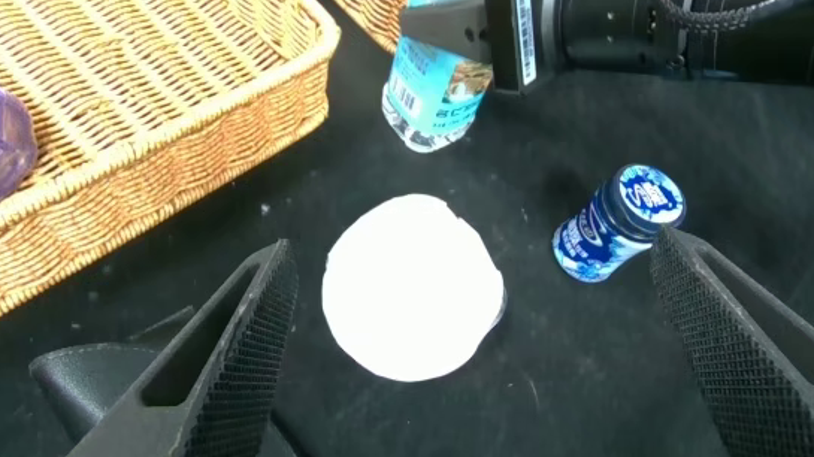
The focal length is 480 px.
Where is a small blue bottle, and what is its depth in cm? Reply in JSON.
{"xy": [638, 202], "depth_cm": 27.3}
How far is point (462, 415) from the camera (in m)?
0.275
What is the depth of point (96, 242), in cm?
24.7
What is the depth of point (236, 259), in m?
0.277
